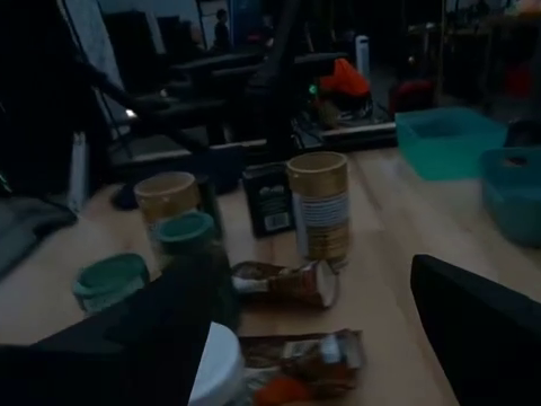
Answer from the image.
1. Should the gripper go up or down in the frame to retreat from the green-lidded jar near (x=109, y=280)?
up
2. With the wrist camera held in place, toward which side should the green-lidded jar near (x=109, y=280) be moved to centre it horizontally in the image?
right
3. gripper moves left: farther from the lid near (x=185, y=232)?
no
